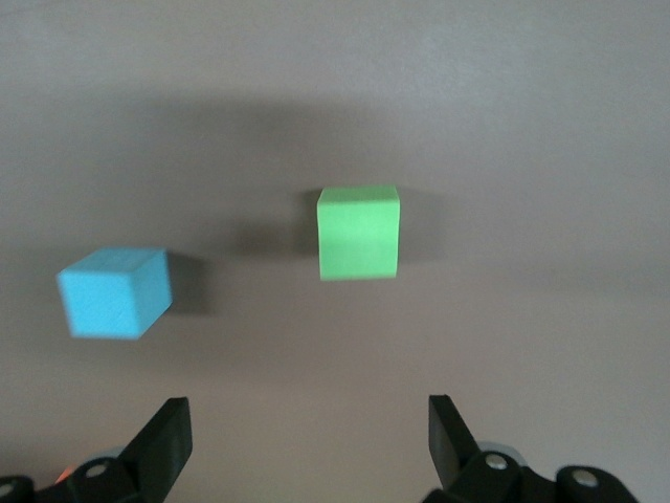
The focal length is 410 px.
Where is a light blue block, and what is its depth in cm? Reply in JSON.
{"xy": [115, 292], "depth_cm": 32.5}
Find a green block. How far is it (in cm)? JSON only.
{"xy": [359, 217], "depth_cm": 29.3}
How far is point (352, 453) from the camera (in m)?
0.451
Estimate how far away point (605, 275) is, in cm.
35.8
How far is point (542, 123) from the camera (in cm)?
31.6
